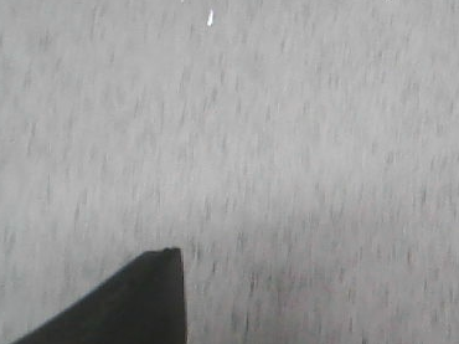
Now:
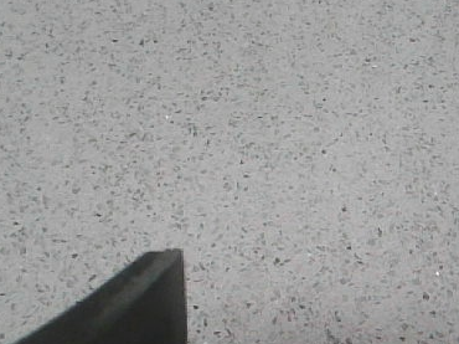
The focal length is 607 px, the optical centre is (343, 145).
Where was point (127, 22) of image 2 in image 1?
[122, 113]
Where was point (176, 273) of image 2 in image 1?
on the gripper
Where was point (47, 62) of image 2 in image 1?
[34, 168]
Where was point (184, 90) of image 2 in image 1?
[187, 200]
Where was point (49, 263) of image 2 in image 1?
out of view
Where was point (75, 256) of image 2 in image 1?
out of view
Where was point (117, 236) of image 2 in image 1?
out of view
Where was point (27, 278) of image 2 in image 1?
out of view
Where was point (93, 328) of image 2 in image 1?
on the gripper
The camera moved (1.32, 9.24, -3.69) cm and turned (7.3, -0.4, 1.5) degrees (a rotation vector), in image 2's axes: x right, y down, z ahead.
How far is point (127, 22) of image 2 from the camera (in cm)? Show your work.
In image 1: (122, 113)
Lens distortion: small
Without the rotation = (122, 113) rotated by (-7.3, 0.4, -1.5) degrees = (127, 196)
Parallax in y = 196 − 22 = 174 px
Pixels from centre = 196 − 145 = 51 px
Depth = (focal length × move down − pixels from centre × move ahead) / parallax = (607 × 9.24 − 51 × (-3.69)) / 174 = (5608.68 − (-188.19)) / 174 = 5796.87 / 174 = 33.3 cm
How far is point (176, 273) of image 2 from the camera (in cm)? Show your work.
In image 1: it moves with the camera, so can't triangulate
Depth ≈ 11.1 cm
